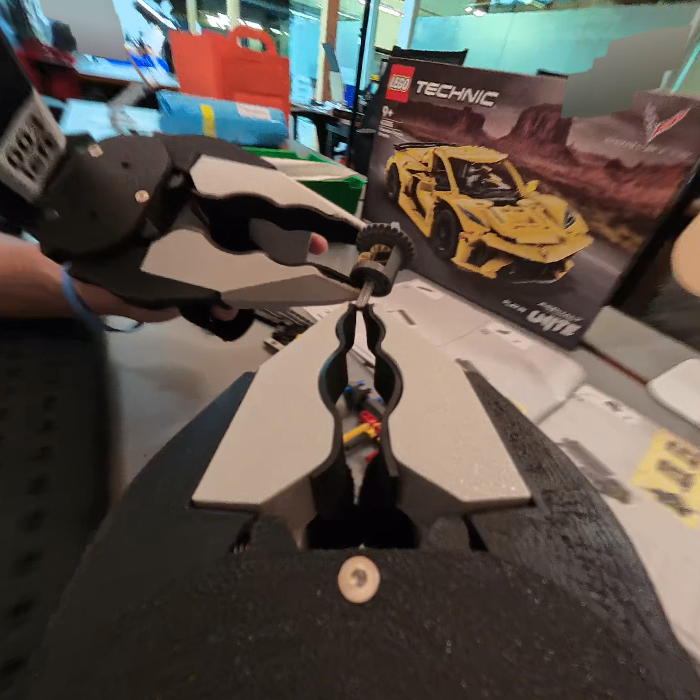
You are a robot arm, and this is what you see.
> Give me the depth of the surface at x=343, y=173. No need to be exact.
Maybe 54 cm.
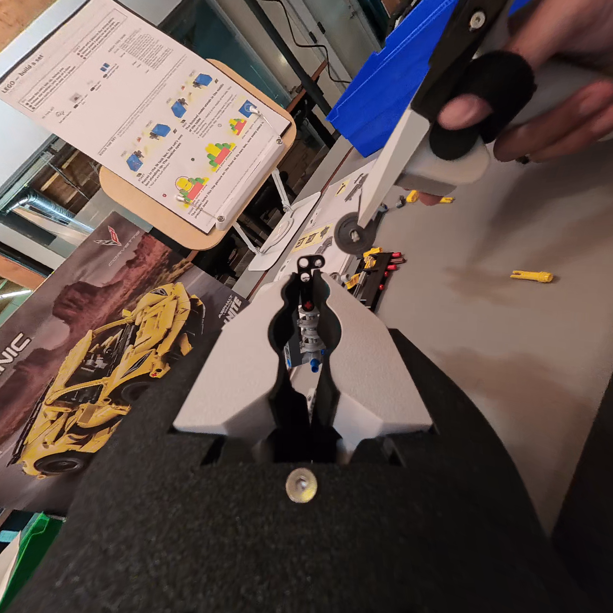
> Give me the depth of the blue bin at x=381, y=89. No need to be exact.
Maybe 38 cm.
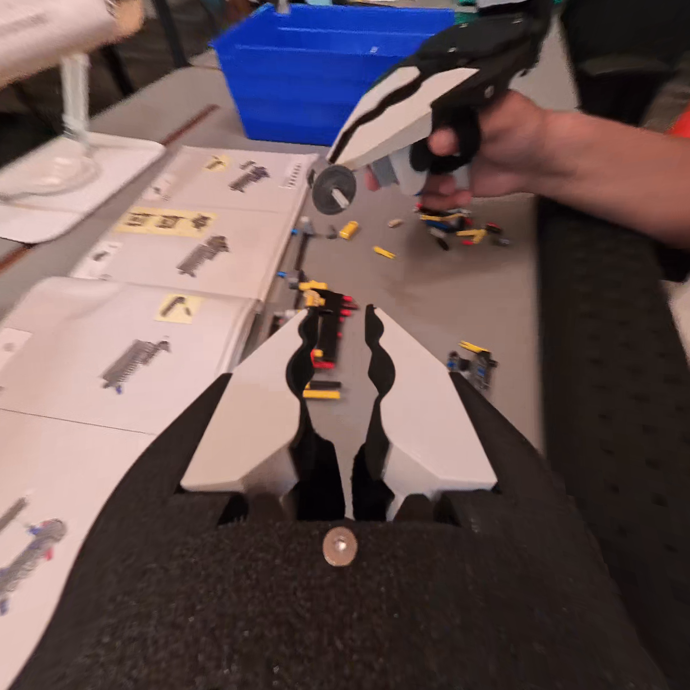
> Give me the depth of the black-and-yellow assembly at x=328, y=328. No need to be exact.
Maybe 24 cm.
